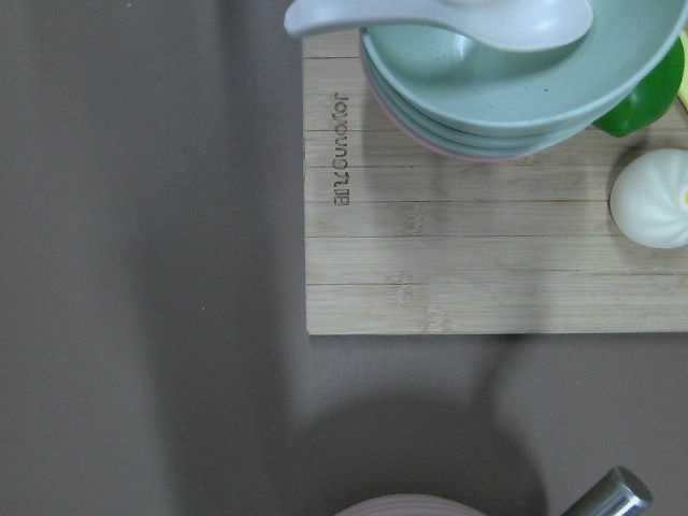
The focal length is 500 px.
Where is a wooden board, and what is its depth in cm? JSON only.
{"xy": [426, 242], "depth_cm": 32.5}
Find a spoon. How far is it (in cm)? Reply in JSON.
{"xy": [517, 26], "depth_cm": 24.6}
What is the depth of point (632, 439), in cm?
33.9
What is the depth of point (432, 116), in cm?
22.1
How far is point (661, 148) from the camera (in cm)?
31.8
